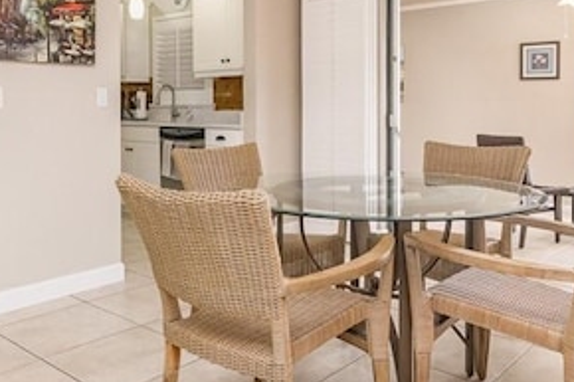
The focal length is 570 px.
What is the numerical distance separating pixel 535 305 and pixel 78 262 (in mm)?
2518

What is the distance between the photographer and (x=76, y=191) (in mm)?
3289

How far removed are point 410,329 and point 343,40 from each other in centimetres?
278

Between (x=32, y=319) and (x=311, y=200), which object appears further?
(x=32, y=319)

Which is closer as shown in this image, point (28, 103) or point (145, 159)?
point (28, 103)

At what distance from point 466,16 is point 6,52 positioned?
5.11 metres

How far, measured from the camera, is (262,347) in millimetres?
1576

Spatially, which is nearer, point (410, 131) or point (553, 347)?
point (553, 347)

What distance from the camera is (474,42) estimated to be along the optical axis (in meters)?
6.33

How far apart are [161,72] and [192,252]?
5079mm

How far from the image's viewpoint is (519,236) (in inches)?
187

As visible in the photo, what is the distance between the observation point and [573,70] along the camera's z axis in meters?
5.73

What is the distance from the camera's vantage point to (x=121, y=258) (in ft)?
12.7

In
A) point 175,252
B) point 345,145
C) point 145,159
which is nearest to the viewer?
point 175,252

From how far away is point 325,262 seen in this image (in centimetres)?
256

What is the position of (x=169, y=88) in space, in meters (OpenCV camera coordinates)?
(-1.31, -1.16, 6.17)

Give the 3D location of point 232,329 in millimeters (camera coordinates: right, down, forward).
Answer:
(-158, 390, 1688)

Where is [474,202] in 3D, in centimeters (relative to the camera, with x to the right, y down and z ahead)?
(69, 3, 211)

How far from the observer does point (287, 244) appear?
249cm

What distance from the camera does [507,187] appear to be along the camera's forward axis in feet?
8.25

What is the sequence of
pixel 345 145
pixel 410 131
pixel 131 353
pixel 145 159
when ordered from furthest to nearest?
pixel 410 131, pixel 145 159, pixel 345 145, pixel 131 353

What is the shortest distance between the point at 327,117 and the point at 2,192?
7.84 feet

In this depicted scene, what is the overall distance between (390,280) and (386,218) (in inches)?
7.5
